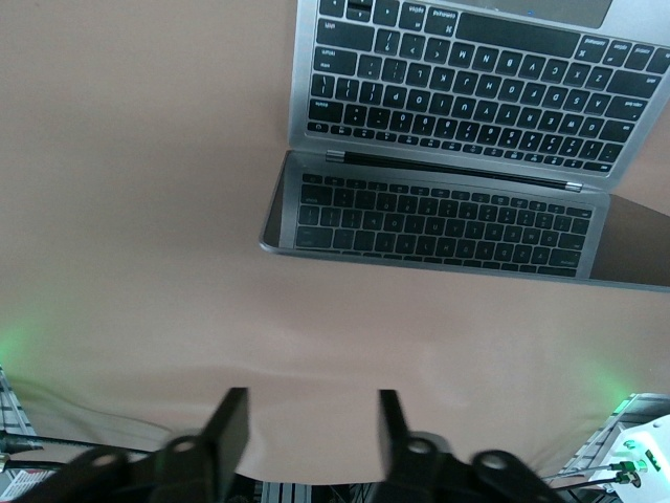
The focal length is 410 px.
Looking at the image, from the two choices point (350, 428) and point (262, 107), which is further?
point (350, 428)

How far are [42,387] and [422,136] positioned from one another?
538 millimetres

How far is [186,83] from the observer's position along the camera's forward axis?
1.019ft

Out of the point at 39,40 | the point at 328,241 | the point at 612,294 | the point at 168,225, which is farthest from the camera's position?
the point at 612,294

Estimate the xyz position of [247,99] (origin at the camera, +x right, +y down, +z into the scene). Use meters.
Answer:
(-0.072, -0.124, 0.319)

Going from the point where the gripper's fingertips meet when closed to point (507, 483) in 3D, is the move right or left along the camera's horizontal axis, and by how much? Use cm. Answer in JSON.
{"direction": "right", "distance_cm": 5.1}

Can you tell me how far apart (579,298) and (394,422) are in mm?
413

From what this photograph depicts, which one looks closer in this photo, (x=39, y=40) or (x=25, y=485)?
(x=39, y=40)

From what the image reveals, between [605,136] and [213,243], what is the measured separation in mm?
366

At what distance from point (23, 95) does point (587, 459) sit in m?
0.878

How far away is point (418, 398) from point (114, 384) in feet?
1.284

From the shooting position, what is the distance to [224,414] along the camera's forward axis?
0.137m

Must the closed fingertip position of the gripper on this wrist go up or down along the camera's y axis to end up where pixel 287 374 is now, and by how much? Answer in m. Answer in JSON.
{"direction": "down", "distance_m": 0.086}

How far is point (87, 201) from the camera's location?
362 mm

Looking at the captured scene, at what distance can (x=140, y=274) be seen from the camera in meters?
0.410

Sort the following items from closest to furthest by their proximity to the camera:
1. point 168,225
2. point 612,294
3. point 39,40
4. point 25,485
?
point 39,40 < point 168,225 < point 612,294 < point 25,485

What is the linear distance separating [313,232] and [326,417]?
1.280 feet

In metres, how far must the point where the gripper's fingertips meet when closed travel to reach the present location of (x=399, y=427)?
0.047

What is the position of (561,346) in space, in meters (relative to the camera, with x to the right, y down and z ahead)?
(0.278, 0.112, 0.501)

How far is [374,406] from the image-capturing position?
0.552m

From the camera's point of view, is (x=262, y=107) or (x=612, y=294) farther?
(x=612, y=294)

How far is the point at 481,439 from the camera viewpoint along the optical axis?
24.14 inches

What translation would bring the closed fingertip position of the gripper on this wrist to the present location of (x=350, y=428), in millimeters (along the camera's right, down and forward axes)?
(27, 184, 415)

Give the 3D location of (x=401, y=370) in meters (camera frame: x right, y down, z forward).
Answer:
(0.080, 0.144, 0.511)

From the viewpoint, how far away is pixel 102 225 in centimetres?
37.7

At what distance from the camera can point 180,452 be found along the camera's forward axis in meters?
0.111

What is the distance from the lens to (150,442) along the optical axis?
579mm
